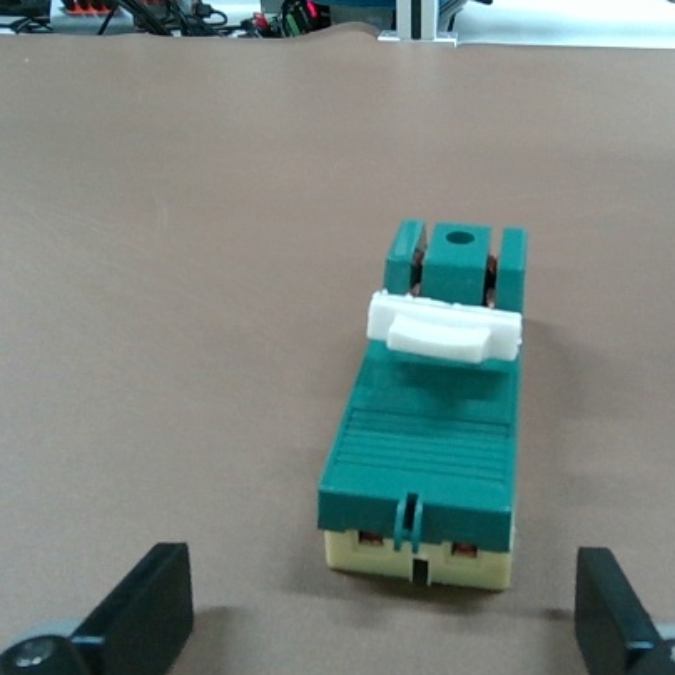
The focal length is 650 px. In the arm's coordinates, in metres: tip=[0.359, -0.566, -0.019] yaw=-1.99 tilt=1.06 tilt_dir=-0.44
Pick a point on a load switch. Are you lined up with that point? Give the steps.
Load switch: pixel (430, 425)
Spot straight below the gripper: (385, 584)
Gap right in the picture ≈ 0.011 m
Gap up in the picture ≈ 0.017 m
Picture right, in the arm's axes = (cos(yaw), sin(yaw)) = (cos(-1.99), sin(-1.99)) = (-0.407, -0.913)
Picture up, in the arm's axes = (-sin(yaw), cos(yaw)) = (0.913, -0.407)
Move = gap right · picture right + gap up · picture up = 0.011 · (-0.407, -0.913) + 0.017 · (0.913, -0.407) = (0.011, -0.017) m
New position = tip + move = (0.359, -0.566) + (0.011, -0.017) = (0.370, -0.583) m
Length of the move = √(0.011² + (-0.017)²) = 0.02025 m
Lined up (within 0.02 m)? 0.02025 ≥ 0.02, so no
